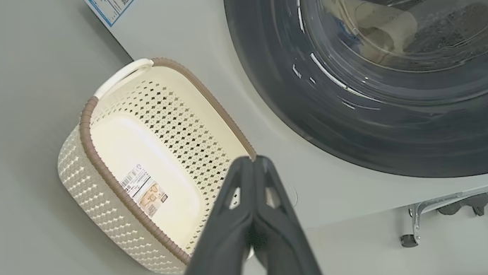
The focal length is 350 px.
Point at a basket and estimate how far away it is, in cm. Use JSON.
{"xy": [155, 143], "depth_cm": 59.1}
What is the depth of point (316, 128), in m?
0.486
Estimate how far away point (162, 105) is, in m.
0.552
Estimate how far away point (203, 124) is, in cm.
55.9
